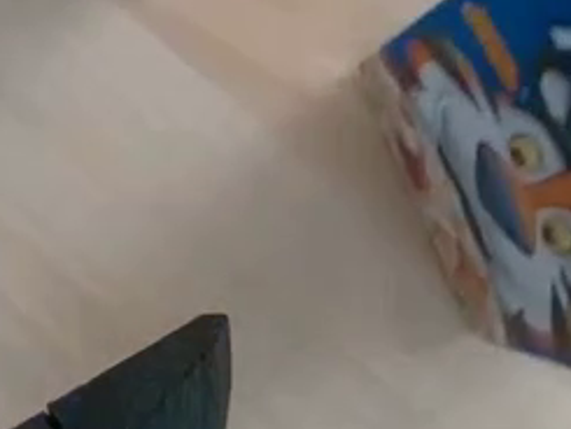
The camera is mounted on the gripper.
**How much farther from the viewer is the spot at x=304, y=43 than the spot at x=478, y=134? Use a full sentence.**
Along the optical axis, the spot at x=304, y=43 is offset behind the spot at x=478, y=134 by 0.046 m.

**How much farther from the viewer is the spot at x=108, y=222 than the spot at x=509, y=120? Use a full sentence.**
Along the optical axis, the spot at x=108, y=222 is offset behind the spot at x=509, y=120 by 0.049 m.

**How far is the spot at x=64, y=73 from where the picture was taken? Use a full sentence.**
Looking through the camera, the spot at x=64, y=73 is about 0.163 m away.

**I'd like the distance from the camera to the spot at x=553, y=418. Use a full sentence.**
The scene depth at the spot at x=553, y=418 is 0.185 m.

**Are the camera and the spot at x=154, y=173 less than 0.1 m apart? Answer yes or no.**
no

**I'm wondering how far the spot at x=64, y=73 is from the spot at x=478, y=134. Use a full sentence.**
The spot at x=478, y=134 and the spot at x=64, y=73 are 0.089 m apart.

**how far between the spot at x=553, y=418 and the spot at x=509, y=120
Use a full sentence.**
The straight-line distance between the spot at x=553, y=418 and the spot at x=509, y=120 is 0.102 m.

